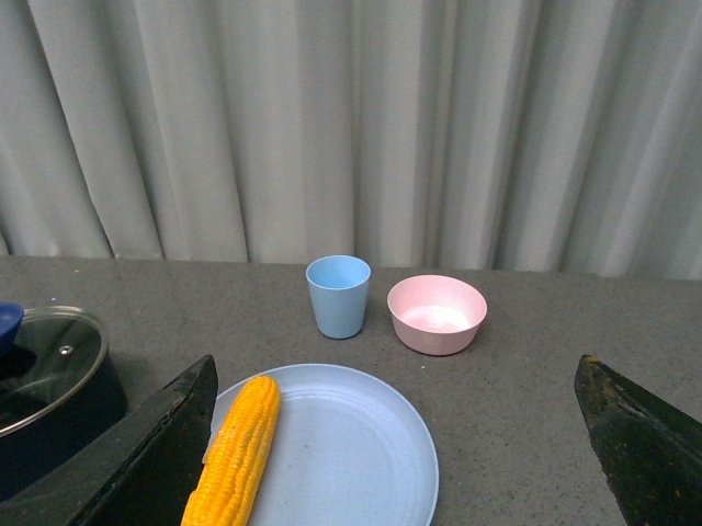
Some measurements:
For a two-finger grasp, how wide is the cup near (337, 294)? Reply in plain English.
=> The span of the cup near (337, 294) from edge to edge is 6.6 cm.
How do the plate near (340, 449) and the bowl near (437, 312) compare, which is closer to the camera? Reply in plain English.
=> In this photo, of the plate near (340, 449) and the bowl near (437, 312), the one closer to the camera is the plate.
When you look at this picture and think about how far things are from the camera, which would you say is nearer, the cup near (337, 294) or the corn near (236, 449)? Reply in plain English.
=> Between the cup near (337, 294) and the corn near (236, 449), the one that comes first in depth is the corn.
